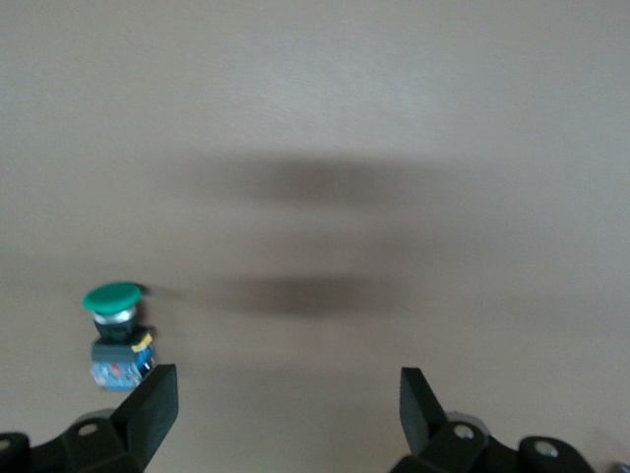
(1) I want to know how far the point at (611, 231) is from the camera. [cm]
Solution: 27 cm
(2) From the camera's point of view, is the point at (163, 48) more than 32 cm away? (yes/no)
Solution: no
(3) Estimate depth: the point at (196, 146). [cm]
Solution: 27 cm
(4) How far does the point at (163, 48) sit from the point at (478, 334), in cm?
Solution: 31 cm
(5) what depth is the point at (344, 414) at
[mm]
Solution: 320 mm
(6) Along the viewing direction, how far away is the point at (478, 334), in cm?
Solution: 29 cm
